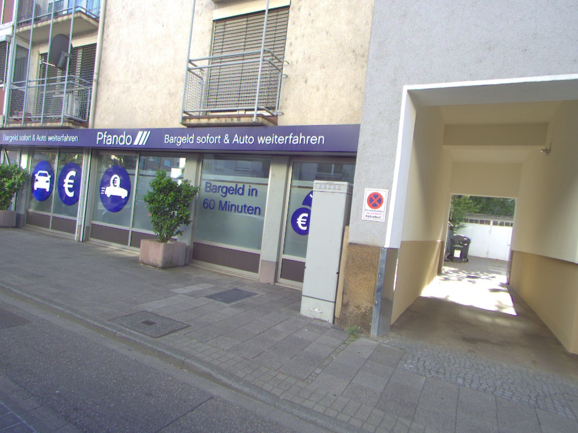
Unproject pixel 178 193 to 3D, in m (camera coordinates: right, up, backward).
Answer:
(-2.31, 0.46, -7.45)

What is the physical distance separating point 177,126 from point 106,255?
330 cm

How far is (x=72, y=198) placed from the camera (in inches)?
392

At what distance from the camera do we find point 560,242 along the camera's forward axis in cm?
606

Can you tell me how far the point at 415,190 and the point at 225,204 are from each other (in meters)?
3.83

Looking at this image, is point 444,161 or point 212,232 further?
point 444,161

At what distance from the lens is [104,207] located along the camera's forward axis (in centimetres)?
932

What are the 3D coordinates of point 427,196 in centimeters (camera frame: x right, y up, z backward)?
(288, 41, -751)

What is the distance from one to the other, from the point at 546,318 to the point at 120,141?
963cm

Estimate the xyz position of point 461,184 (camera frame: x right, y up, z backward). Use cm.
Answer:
(647, 115, -1358)

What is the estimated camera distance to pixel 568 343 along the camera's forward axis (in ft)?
17.1

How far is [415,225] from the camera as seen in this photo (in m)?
6.30

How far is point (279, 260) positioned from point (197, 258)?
2.07 m

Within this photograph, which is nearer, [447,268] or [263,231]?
[263,231]

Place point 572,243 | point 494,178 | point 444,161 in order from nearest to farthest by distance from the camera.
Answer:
point 572,243 < point 444,161 < point 494,178

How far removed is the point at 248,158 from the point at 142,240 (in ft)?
10.7

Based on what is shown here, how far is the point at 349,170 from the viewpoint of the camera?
26.9 feet

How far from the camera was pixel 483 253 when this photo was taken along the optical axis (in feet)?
87.1

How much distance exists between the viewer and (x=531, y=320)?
692 centimetres

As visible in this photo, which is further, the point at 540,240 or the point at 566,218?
the point at 540,240

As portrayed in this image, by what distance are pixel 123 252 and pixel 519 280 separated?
1122 cm

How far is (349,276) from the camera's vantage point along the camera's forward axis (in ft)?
15.4

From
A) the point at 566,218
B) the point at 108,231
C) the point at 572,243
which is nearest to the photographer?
the point at 572,243
